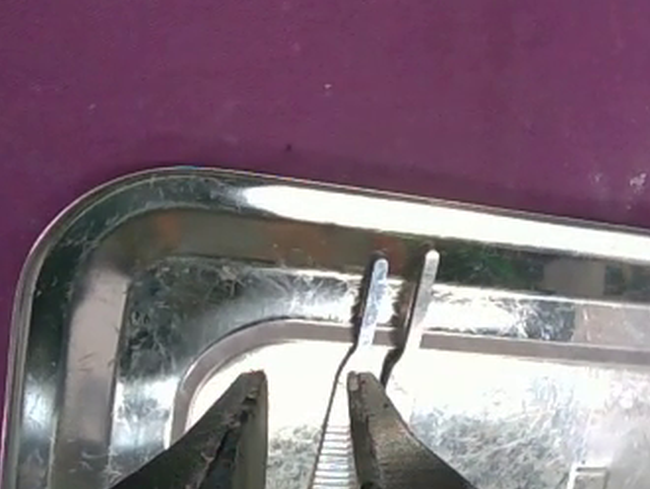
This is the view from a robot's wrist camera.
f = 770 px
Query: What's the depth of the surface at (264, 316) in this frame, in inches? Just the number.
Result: 7.2
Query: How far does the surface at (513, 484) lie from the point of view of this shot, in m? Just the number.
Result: 0.208
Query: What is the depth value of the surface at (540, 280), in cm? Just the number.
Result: 19.7
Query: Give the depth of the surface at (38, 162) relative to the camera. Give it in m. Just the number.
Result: 0.164
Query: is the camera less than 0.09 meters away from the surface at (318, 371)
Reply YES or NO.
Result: NO
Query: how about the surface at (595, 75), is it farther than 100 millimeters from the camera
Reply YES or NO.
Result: YES
